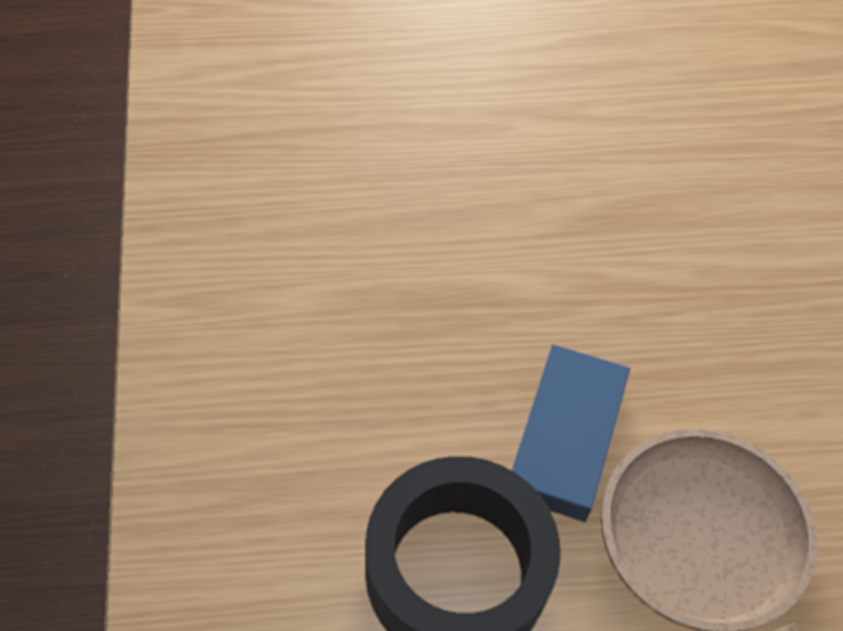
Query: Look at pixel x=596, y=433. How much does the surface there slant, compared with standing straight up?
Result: 90 degrees
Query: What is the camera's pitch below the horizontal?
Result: 58 degrees
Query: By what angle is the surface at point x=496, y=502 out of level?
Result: 89 degrees
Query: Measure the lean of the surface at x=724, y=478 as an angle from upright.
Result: 90 degrees
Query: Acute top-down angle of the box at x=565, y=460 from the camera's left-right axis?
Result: 72 degrees
